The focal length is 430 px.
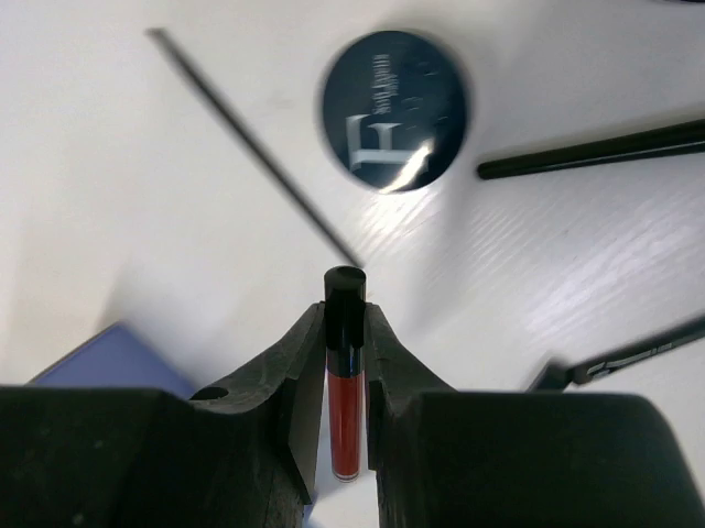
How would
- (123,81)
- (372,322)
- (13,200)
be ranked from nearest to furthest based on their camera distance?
(372,322), (123,81), (13,200)

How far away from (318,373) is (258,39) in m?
0.167

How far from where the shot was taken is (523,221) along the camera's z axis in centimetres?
19.8

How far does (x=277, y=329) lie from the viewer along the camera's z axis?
29.2 cm

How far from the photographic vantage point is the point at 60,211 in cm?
32.1

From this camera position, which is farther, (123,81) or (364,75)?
(123,81)

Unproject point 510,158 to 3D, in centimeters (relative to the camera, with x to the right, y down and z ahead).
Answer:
(6.4, -4.4, 18.5)

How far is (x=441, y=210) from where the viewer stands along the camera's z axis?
0.210 meters

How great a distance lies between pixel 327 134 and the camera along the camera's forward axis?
186 mm

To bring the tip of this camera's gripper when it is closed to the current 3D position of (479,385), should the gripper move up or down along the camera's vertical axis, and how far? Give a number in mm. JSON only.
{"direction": "down", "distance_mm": 54}

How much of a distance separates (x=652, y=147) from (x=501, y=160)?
5.5 centimetres

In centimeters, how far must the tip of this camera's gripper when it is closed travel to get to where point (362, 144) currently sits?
7.6

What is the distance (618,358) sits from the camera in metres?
0.211

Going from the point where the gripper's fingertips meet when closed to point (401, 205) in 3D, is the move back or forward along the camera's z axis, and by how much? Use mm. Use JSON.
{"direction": "forward", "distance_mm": 68}

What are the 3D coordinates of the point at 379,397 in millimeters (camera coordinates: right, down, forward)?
(3, 24, 77)

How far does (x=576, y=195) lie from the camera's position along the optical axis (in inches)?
7.26

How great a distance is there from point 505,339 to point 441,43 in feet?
0.488

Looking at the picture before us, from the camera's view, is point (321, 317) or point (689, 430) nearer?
point (321, 317)

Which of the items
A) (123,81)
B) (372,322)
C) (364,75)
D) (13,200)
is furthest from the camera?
(13,200)

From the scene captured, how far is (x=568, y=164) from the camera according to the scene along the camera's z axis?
17.4 centimetres

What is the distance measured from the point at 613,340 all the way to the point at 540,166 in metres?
0.096

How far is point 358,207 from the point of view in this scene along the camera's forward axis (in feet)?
0.742

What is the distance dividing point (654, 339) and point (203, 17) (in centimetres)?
26.6

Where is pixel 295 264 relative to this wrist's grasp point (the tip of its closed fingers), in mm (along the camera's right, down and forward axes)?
(-34, -17, 110)

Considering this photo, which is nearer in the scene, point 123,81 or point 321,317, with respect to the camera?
point 321,317

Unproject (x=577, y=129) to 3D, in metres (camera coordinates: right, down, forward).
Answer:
(0.087, -0.053, 0.173)

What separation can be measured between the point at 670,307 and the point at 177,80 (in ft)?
0.879
